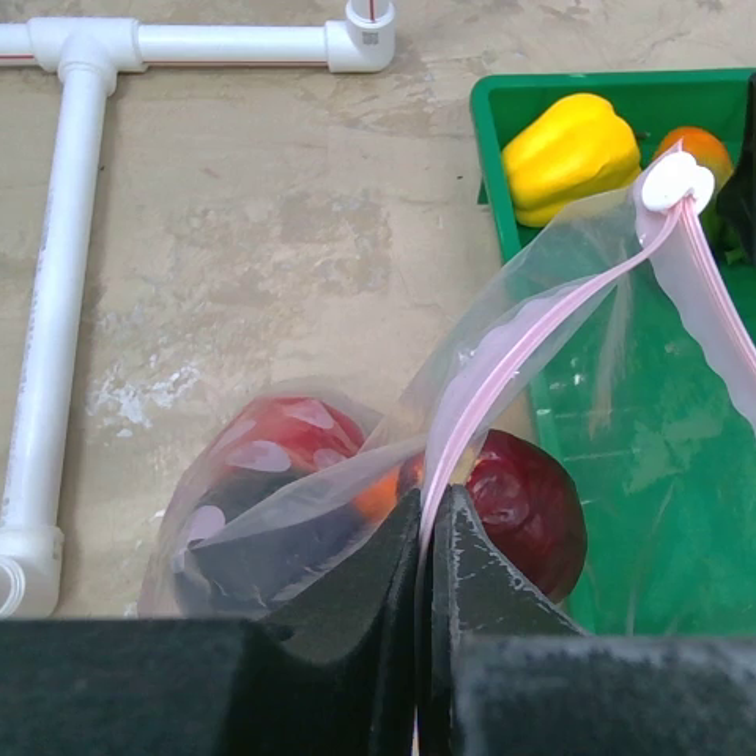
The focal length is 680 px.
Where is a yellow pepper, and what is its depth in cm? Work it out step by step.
Position in the image: (572, 156)
Endpoints: (510, 182), (627, 126)
Size in pixels = √((627 - 510)² + (182 - 126)²) = 130 px
Physical size ≈ 8.0 cm
Depth = focal length · physical size / size in pixels = 680 · 8.0 / 130 = 41.8 cm
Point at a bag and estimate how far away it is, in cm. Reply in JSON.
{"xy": [307, 511], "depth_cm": 23.1}
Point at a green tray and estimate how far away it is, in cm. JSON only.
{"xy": [692, 555], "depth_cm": 39.7}
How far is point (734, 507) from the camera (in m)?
0.407
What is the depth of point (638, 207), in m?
0.171
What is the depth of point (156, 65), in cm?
47.2
